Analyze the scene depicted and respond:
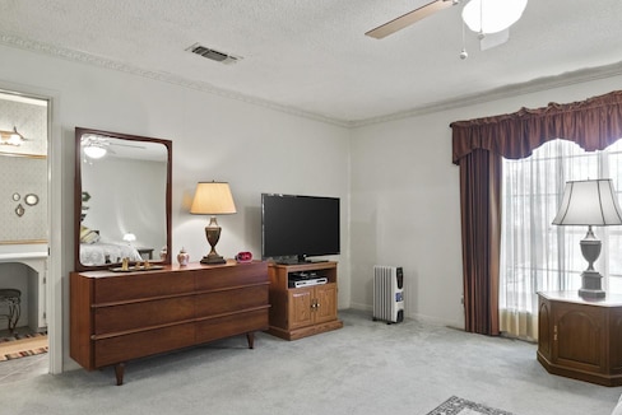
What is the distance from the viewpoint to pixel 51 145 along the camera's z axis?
10.7 feet

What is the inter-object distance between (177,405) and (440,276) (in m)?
3.24

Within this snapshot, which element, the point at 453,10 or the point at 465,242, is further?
the point at 465,242

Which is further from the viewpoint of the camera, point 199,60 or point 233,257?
point 233,257

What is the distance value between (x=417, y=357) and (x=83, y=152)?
3276 millimetres

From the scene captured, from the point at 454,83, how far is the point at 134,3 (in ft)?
9.67

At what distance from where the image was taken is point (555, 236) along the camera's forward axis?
13.4ft

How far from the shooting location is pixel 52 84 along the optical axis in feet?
10.8

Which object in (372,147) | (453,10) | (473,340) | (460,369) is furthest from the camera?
(372,147)

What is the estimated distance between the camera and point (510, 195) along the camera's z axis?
173 inches

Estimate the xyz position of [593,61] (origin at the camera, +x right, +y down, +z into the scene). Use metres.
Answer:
(2.35, -1.21, 3.60)

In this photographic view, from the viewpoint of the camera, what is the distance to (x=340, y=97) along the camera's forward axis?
466 cm

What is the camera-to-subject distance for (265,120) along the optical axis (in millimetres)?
4839

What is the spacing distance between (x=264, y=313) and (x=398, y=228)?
2.15 metres

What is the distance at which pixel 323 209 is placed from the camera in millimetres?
4925

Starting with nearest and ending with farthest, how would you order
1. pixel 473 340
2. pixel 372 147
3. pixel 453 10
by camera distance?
pixel 453 10, pixel 473 340, pixel 372 147

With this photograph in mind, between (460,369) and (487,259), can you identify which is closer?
(460,369)

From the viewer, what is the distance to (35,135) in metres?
4.92

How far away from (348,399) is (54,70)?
129 inches

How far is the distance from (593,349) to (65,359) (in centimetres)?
401

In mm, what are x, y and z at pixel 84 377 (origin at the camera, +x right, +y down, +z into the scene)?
(-1720, 1293, 3201)

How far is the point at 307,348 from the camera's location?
13.0 feet

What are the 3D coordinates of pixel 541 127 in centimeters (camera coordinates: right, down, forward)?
(219, -76, 411)
